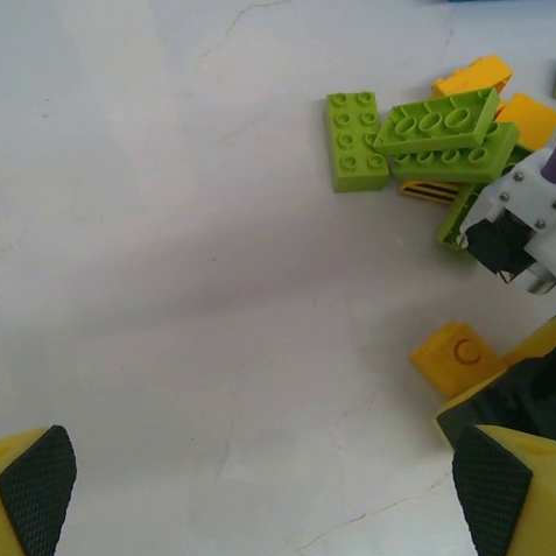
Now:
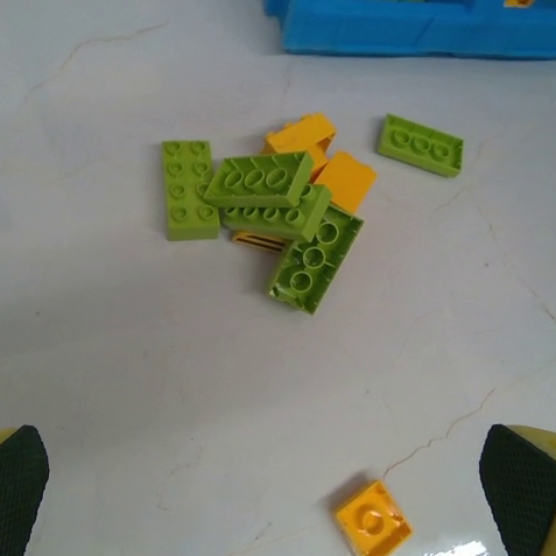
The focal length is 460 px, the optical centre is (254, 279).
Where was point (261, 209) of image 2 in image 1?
[438, 152]
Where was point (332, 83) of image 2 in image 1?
[500, 28]
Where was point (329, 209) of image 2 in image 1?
[516, 148]
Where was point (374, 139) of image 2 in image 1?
[551, 83]
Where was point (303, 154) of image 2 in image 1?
[489, 91]
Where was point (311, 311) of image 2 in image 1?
hidden
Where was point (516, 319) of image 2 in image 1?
out of view
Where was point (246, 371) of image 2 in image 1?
[417, 320]
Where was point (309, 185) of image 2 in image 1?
[495, 123]
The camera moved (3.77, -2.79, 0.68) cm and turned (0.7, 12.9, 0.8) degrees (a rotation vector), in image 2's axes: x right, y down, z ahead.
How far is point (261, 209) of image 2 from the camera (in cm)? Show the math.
Same point in image 1: (438, 152)
Lens distortion: small
With the camera's turn undone = (438, 152) rotated by (-0.7, -12.9, -0.8) degrees = (324, 164)
Parallax in x = 324 − 261 = 63 px
Pixels from centre = 324 − 254 = 70 px
Depth = (focal length × move right − pixels from centre × move ahead) / parallax = (460 × 3.77 − 70 × 0.68) / 63 = (1734.2 − 47.6) / 63 = 1686.6 / 63 = 26.8 cm
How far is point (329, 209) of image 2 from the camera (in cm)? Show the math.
Same point in image 1: (516, 148)
Lens distortion: small
With the camera's turn undone = (516, 148) rotated by (-0.7, -12.9, -0.8) degrees = (390, 163)
Parallax in x = 390 − 329 = 61 px
Pixels from centre = 390 − 254 = 136 px
Depth = (focal length × move right − pixels from centre × move ahead) / parallax = (460 × 3.77 − 136 × 0.68) / 61 = (1734.2 − 92.48) / 61 = 1641.72 / 61 = 26.9 cm
